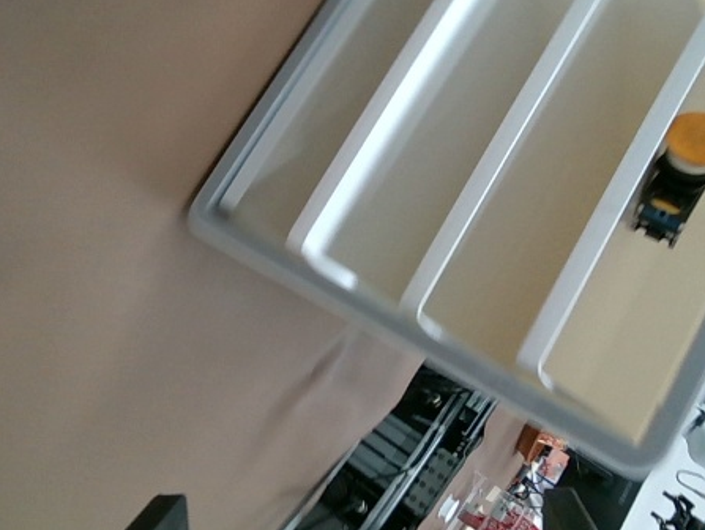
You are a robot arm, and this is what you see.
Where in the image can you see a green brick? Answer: not visible
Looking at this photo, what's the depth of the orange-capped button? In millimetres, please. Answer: 327
